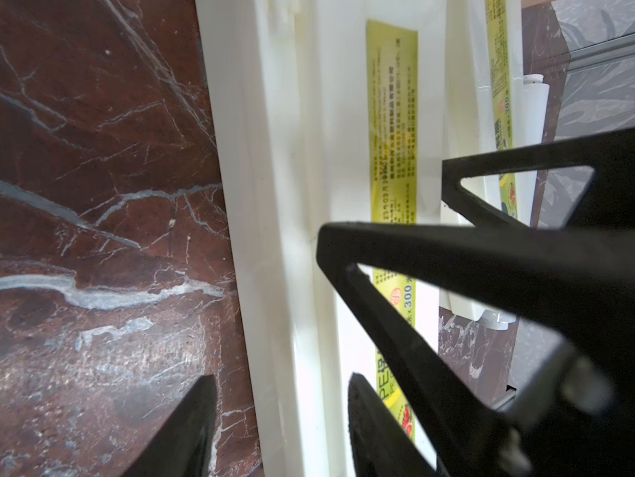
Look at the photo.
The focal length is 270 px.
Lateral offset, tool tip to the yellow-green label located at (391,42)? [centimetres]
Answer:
4.3 cm to the right to line up with the yellow-green label located at (391,42).
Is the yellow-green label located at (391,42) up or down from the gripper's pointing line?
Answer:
To aim directly at the yellow-green label located at (391,42), the end effector must shift, in its own frame, up.
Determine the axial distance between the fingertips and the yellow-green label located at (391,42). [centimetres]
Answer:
About 6.1 cm along the axis.
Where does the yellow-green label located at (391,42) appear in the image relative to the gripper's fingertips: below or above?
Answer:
The yellow-green label located at (391,42) appears above the gripper's fingertips in the image.
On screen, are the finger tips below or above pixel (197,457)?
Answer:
The finger tips appear above pixel (197,457) in the image.
